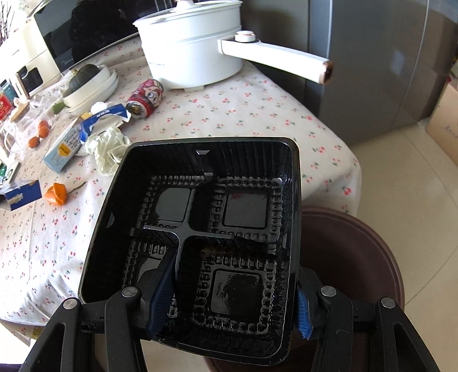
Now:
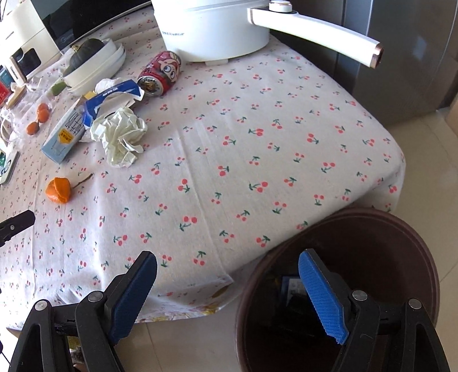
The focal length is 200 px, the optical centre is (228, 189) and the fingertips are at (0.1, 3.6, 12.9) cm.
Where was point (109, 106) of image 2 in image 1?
[102, 125]
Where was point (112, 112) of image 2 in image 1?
[104, 130]
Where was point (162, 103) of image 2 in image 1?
[145, 124]
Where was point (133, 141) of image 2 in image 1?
[120, 155]
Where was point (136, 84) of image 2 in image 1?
[124, 108]
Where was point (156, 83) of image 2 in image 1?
[140, 107]
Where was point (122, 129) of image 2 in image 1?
[111, 144]
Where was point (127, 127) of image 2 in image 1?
[115, 143]
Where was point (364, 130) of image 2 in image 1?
[315, 140]
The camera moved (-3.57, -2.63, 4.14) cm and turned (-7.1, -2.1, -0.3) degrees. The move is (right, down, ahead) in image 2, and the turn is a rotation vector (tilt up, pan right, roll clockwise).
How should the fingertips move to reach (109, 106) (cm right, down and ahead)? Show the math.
In image 1: (102, 125)
Lens distortion: too large to triangulate
Depth ≈ 23.3 cm
Right of the camera ≈ -17.2 cm
Down from the camera ≈ -12.1 cm
Offset = (right, down, depth) - fingertips = (-17.2, -12.1, 23.3) - (0.1, 3.6, 12.9) = (-17.3, -15.7, 10.4) cm
Between the fingers? no
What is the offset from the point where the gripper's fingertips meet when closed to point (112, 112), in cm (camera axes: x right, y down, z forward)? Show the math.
In image 1: (104, 130)
Lens distortion: too large to triangulate
Depth ≈ 23.1 cm
Right of the camera ≈ -16.3 cm
Down from the camera ≈ -11.0 cm
Offset = (right, down, depth) - fingertips = (-16.3, -11.0, 23.1) - (0.1, 3.6, 12.9) = (-16.4, -14.6, 10.2) cm
Between the fingers? no
